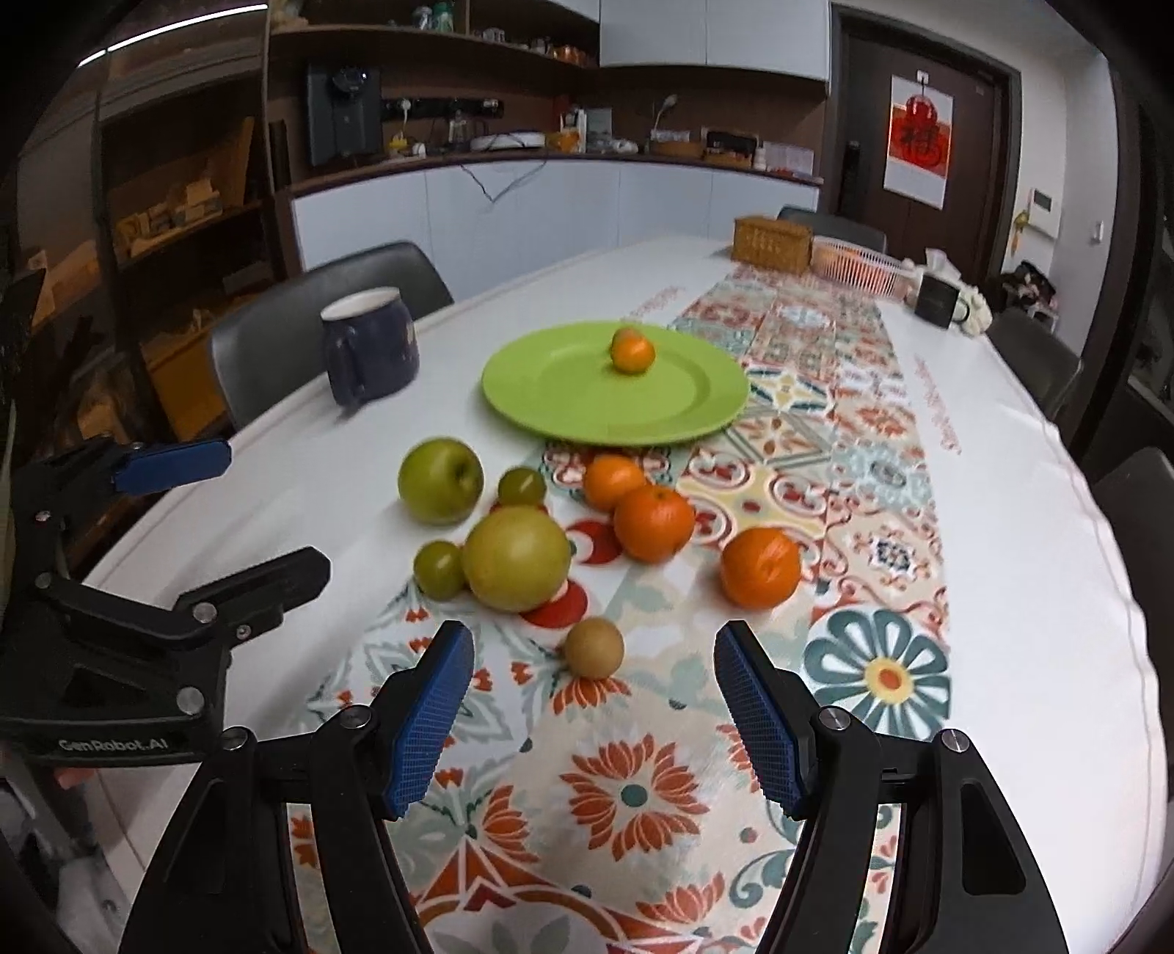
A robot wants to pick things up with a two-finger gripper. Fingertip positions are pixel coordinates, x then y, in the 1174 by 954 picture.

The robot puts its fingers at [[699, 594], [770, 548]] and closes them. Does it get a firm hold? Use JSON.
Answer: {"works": true}

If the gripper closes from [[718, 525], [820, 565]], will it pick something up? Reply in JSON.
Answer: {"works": false, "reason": "slips"}

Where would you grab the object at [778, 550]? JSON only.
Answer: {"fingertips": [[697, 561], [808, 609]]}

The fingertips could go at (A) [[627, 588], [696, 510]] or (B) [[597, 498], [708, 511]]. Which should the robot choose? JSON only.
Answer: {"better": "A", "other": "slips"}

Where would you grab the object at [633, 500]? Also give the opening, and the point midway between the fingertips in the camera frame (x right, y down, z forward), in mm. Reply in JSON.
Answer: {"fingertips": [[591, 533], [711, 543]], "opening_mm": 64, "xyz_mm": [31, 18, 239]}

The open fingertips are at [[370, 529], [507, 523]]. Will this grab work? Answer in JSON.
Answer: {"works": false, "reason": "slips"}

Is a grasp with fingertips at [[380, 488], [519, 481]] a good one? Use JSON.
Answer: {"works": true}

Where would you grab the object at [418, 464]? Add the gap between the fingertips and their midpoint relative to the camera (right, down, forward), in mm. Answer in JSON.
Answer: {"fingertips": [[390, 534], [486, 458]], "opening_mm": 79, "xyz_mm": [-88, -7, 252]}

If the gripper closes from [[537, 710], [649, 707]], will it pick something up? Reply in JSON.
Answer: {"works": false, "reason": "misses"}

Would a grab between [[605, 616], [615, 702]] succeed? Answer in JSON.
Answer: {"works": true}

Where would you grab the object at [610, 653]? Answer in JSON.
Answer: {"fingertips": [[541, 657], [646, 658]]}

